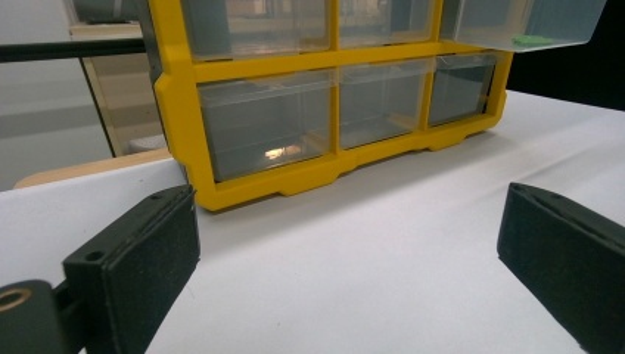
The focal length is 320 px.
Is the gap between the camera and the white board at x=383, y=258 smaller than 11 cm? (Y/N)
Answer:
N
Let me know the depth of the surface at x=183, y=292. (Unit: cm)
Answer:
The depth is 19.5 cm.
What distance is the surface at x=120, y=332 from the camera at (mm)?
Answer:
About 60 mm.
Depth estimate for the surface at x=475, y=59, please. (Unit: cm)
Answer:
Looks like 35.0 cm.
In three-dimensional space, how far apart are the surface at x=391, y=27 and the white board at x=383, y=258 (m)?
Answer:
It comes to 0.211 m.
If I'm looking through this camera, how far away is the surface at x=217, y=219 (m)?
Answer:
Looks like 0.263 m.
